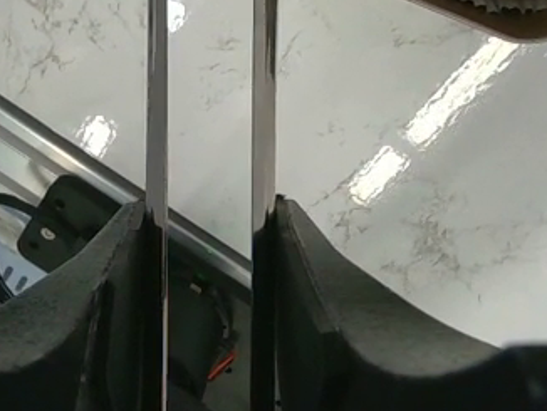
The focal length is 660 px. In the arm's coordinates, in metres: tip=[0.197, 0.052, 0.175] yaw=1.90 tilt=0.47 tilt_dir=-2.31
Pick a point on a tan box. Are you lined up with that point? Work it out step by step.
Tan box: at (544, 24)
Going straight down, the gripper lands at: (302, 11)
Offset right in the image: about 0.090 m
Offset up in the image: about 0.016 m
Image right, in the arm's axes = (cos(yaw), sin(yaw)) = (cos(1.90), sin(1.90)) = (-0.323, 0.946)
Image up, in the arm's axes = (-sin(yaw), cos(yaw)) = (-0.946, -0.323)
Move = offset right * image right + offset up * image up = 0.090 * (-0.323, 0.946) + 0.016 * (-0.946, -0.323) = (-0.044, 0.080) m
Goal = tip + move = (0.197, 0.052) + (-0.044, 0.080) = (0.153, 0.132) m
Length of the move = sqrt((-0.044)^2 + 0.080^2) = 0.091 m
Lined up (within 0.02 m)? 0.091 >= 0.02, so no
